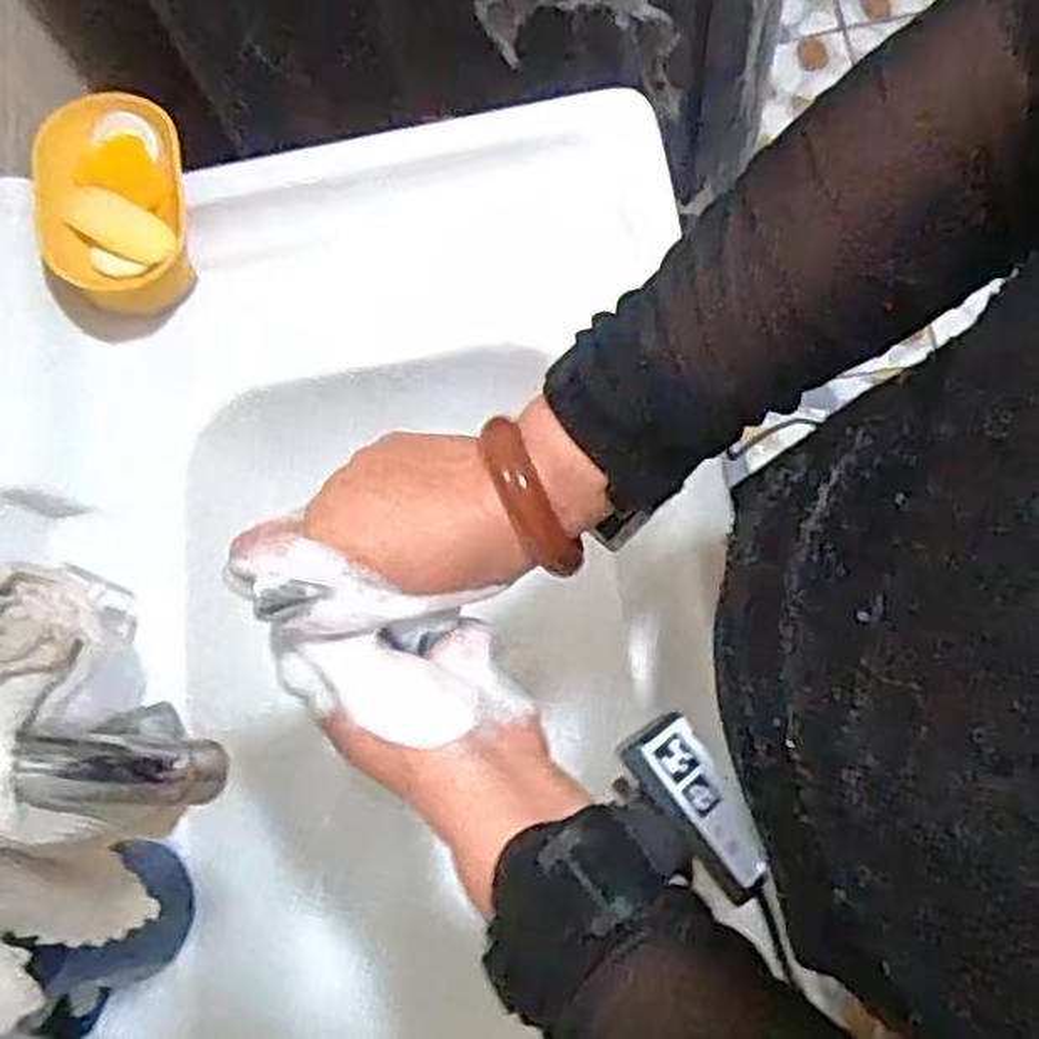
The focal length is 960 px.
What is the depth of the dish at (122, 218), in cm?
63.8
